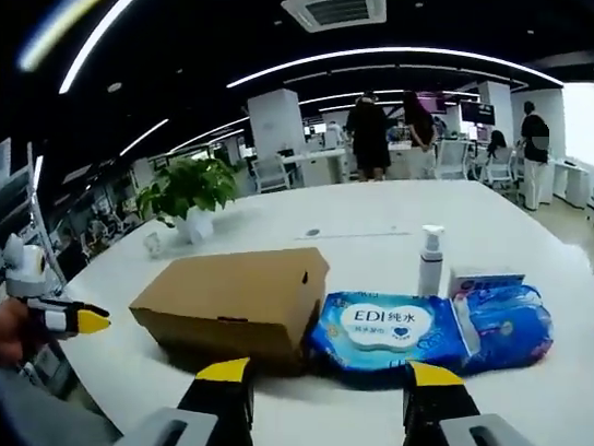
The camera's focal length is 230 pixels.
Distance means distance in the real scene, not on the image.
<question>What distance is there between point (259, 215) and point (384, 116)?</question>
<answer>approx. 2.40 meters</answer>
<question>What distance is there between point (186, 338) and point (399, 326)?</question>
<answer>approx. 0.28 meters</answer>
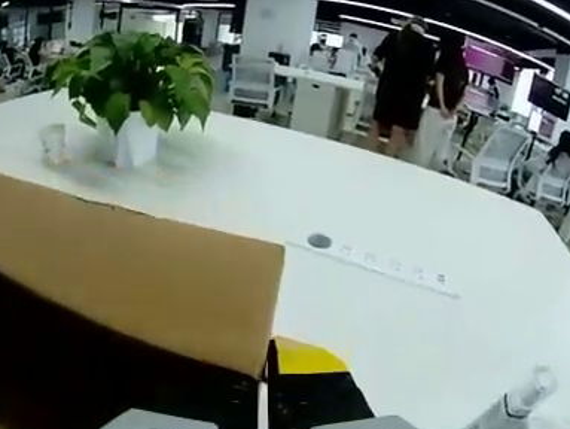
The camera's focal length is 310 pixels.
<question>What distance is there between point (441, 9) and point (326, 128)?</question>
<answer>approx. 4.18 meters</answer>
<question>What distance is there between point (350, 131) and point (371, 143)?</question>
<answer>approx. 0.46 meters</answer>
